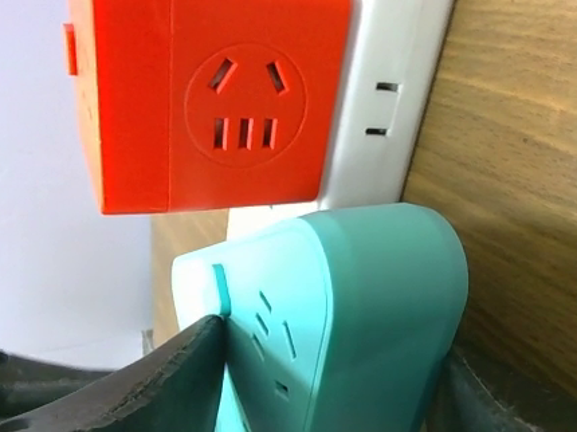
Would moving the gripper ahead by 2cm carry its fingertips past the red cube plug at pixel (207, 51)? Return JSON.
Answer:
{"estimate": false}
where is the teal socket block at pixel (341, 302) relative to the red cube plug at pixel (207, 51) in camera left/right, up/down, forward/back terms? I need it in cm. Count right and down and forward as positive. Return JSON.
Answer:
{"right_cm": 3.1, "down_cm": 5.6, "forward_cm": -2.5}
